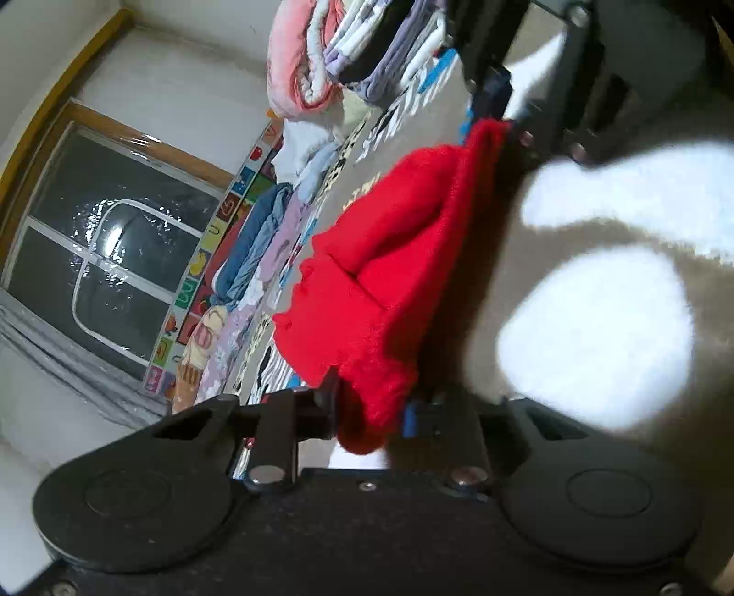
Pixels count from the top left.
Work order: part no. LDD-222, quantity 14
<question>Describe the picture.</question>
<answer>A black gripper holds a red cloth over a patterned brown-and-white fabric surface, with piles of folded laundry and a window behind, all seen at a tilt.</answer>
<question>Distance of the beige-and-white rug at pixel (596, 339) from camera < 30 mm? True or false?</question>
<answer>False</answer>
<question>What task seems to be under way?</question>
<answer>Folding or handling laundry</answer>
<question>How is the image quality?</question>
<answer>The picture is somewhat soft and grainy, with indoor lighting and a bright reflection in the dark window.</answer>
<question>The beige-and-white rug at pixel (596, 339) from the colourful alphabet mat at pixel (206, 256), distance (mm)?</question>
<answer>The Euclidean distance from the beige-and-white rug at pixel (596, 339) to the colourful alphabet mat at pixel (206, 256) measures 1809 mm.</answer>
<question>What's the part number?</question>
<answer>LDD-222</answer>
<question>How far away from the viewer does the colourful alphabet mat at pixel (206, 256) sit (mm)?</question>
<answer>The colourful alphabet mat at pixel (206, 256) lies at roughly 1627 mm from the camera.</answer>
